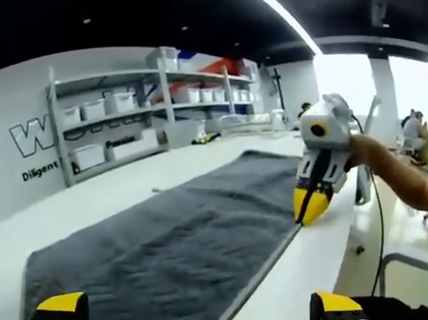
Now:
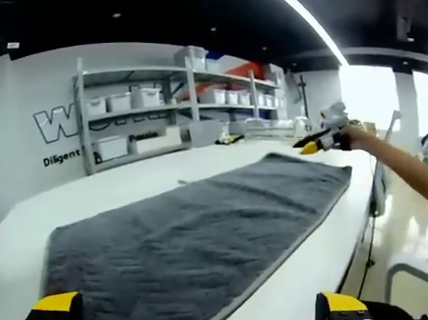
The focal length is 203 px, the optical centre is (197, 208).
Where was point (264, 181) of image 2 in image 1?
[242, 182]
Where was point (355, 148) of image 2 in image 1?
moved
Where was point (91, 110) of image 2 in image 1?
[65, 119]
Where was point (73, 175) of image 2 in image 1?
[53, 188]
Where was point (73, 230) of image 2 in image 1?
[49, 254]
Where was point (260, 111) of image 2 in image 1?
[236, 107]
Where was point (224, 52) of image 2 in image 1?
[196, 51]
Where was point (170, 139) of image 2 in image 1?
[146, 143]
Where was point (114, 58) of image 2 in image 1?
[86, 65]
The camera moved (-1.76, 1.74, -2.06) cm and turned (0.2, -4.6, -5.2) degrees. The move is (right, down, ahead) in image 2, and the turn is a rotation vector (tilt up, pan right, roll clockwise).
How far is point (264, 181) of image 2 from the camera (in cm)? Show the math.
In image 1: (242, 182)
Lens distortion: small
Without the rotation = (242, 182) rotated by (-0.2, 4.6, 5.2) degrees = (262, 187)
Parallax in y = 187 - 181 = 6 px, too small to triangulate
Estimated depth ≈ 45.5 cm
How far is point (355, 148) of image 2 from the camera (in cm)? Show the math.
In image 1: it moved, so can't triangulate
Estimated depth ≈ 41.2 cm
